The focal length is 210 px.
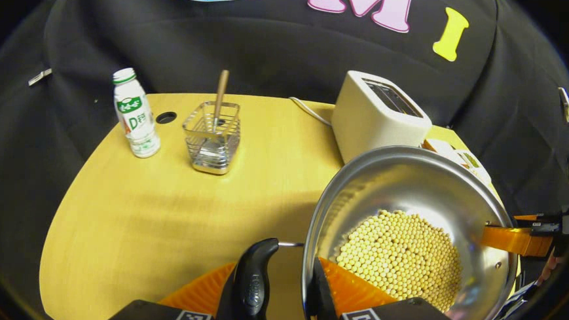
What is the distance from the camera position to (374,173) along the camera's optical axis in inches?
7.96

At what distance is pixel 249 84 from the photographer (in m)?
0.66

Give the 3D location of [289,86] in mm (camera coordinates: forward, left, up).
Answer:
(683, -18, 287)

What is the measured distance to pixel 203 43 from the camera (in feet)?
1.70

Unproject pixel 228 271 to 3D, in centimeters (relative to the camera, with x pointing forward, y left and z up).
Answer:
(10.9, 3.4, -7.8)

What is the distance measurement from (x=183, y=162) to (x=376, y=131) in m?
0.35

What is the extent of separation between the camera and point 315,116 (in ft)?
1.83

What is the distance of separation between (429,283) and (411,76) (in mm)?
763

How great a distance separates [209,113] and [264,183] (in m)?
0.18

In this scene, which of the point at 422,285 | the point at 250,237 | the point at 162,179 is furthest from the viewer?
the point at 162,179

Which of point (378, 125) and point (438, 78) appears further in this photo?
point (438, 78)

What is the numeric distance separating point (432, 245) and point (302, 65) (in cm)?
65.1

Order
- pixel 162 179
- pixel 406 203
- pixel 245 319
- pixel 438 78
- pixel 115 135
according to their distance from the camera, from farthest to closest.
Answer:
pixel 438 78 > pixel 115 135 > pixel 162 179 > pixel 406 203 > pixel 245 319

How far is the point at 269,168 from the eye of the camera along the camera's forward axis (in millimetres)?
393

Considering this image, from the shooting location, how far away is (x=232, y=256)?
25.3 cm

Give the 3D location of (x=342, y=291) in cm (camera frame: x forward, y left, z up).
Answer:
(8.6, -3.1, -7.7)

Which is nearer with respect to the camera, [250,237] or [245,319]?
[245,319]

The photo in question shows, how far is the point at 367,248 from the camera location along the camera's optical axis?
0.18 metres

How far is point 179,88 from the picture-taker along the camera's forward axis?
61.0 centimetres

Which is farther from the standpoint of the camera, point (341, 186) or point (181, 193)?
point (181, 193)

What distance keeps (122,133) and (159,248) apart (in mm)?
353

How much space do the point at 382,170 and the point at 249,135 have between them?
32.6cm

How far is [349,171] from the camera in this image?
17.7 cm
